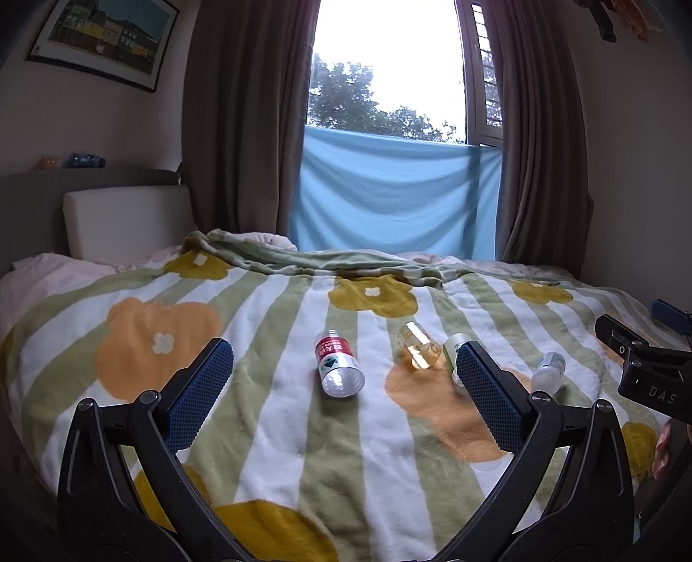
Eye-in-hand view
Determine whether the white bottle at (x=548, y=368) is located at a distance greater than 0.2 metres from the camera.
Options: Yes | No
=> Yes
Estimate the depth separation of the yellowish bottle at (x=417, y=346) relative to the point at (x=377, y=408).
Options: 0.082 metres | 0.115 metres | 0.058 metres | 0.041 metres
=> 0.115 metres
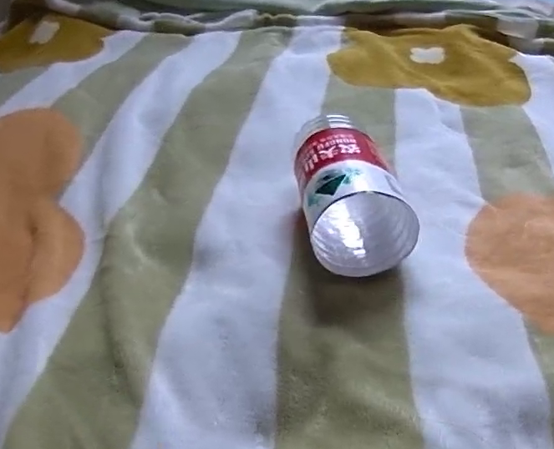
Determine whether the striped flower blanket at (x=243, y=350) is located at a distance greater than 0.1 metres from the camera.
Options: No | Yes
=> Yes
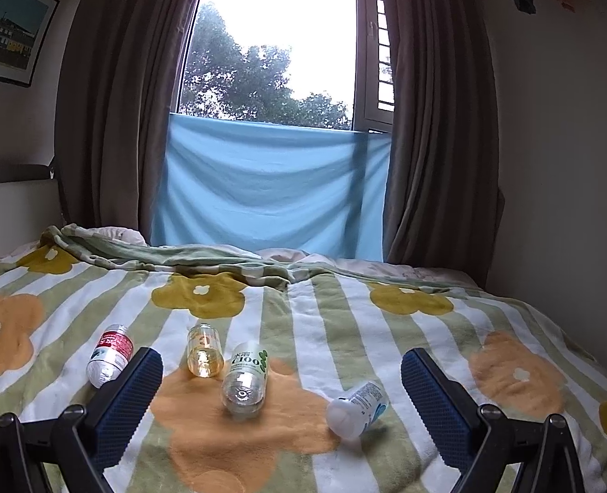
Determine whether the yellowish bottle at (x=203, y=349) is located at a distance greater than 1 metre from the camera.
Options: Yes | No
=> No
